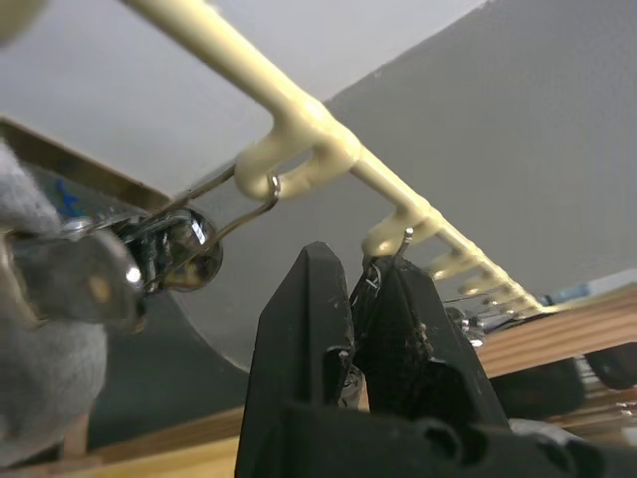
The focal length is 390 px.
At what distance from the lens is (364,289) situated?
0.090 meters

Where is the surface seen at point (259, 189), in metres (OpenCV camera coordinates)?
(-0.012, -0.011, 0.085)

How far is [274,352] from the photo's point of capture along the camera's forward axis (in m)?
0.067

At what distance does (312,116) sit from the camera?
0.074 metres

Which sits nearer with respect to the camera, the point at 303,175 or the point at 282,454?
the point at 282,454

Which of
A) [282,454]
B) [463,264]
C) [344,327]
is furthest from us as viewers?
[463,264]

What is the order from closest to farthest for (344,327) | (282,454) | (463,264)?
(282,454), (344,327), (463,264)

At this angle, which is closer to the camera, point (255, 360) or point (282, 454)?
point (282, 454)

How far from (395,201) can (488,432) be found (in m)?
0.054

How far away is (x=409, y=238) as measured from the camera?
104 millimetres

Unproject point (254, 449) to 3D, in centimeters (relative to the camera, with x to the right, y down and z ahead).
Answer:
(-1.0, 3.2, 6.0)

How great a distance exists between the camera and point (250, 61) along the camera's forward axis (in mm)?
64

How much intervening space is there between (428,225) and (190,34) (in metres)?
0.072

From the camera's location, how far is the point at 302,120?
7.3 centimetres

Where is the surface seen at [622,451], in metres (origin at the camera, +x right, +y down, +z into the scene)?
(0.043, 0.030, 0.054)

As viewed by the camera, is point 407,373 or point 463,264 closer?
point 407,373

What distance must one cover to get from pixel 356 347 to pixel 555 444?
0.128 feet

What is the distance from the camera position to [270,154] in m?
0.079

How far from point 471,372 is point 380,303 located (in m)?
0.024

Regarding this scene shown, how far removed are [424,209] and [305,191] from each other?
0.033 metres

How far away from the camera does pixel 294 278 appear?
0.270 ft

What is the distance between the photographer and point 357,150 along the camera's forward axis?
0.081 meters
